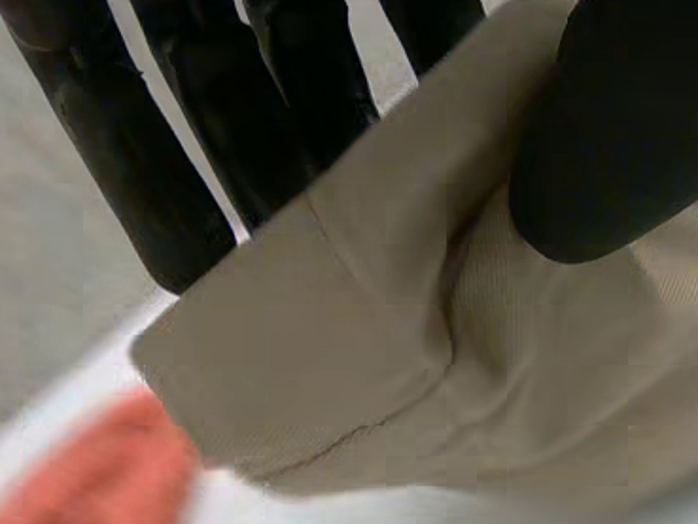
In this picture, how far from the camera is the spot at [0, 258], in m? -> 0.516
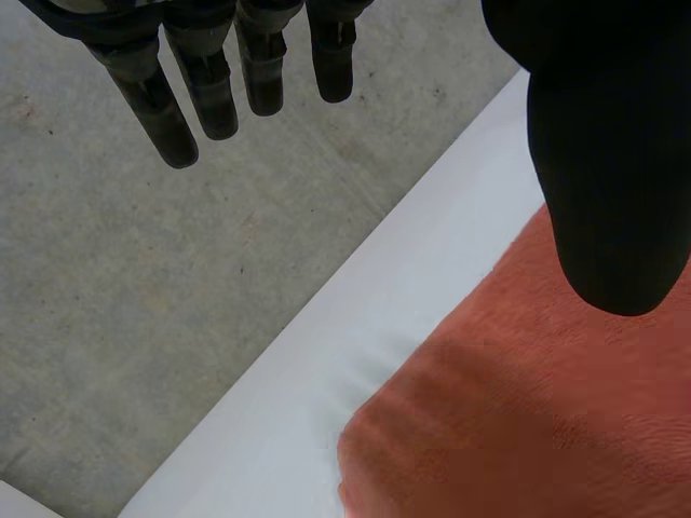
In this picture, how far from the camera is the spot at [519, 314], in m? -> 0.263
